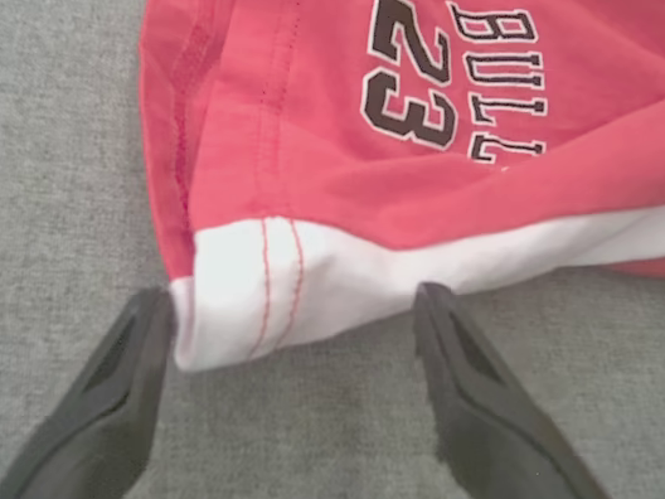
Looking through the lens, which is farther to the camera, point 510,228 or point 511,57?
point 511,57

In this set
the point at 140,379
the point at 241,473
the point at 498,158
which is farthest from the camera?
the point at 498,158

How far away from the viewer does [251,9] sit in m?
0.153

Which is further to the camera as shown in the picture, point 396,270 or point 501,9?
point 501,9

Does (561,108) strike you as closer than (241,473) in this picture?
No

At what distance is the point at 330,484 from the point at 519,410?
5.0 centimetres

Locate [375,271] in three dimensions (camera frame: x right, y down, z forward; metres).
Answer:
(0.008, 0.004, 0.117)

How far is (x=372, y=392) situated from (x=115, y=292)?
5.6 centimetres

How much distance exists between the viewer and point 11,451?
10.0 cm

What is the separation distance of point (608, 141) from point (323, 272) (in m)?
0.083

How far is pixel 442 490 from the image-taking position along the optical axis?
124 millimetres

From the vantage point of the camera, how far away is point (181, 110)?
13.9 cm

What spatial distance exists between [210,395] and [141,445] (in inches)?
1.36

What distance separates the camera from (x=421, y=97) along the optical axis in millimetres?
159

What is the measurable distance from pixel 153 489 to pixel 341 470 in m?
0.036

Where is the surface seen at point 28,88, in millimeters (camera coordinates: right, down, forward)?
(-69, -37, 135)

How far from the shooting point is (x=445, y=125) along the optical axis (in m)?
0.162

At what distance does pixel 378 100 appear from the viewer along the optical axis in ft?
0.499

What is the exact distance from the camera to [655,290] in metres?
0.171

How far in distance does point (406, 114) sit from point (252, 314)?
76 mm

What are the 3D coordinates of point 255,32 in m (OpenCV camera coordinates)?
(-0.019, -0.054, 0.151)

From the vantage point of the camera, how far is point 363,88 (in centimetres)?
15.1

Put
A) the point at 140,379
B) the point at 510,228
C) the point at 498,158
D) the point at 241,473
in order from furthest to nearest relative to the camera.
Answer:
the point at 498,158
the point at 510,228
the point at 241,473
the point at 140,379
